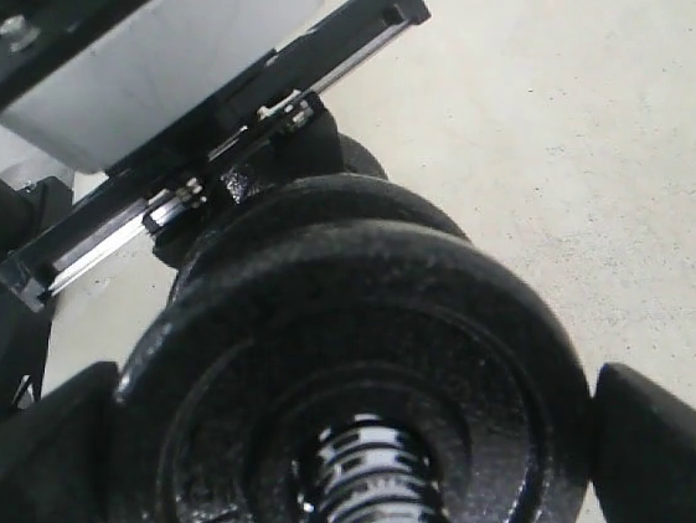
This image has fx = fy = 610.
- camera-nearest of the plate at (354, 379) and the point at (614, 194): the plate at (354, 379)
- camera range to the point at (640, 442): 0.099 m
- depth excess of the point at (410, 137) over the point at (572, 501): 0.283 m
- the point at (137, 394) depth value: 0.103 m
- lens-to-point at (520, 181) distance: 0.344 m
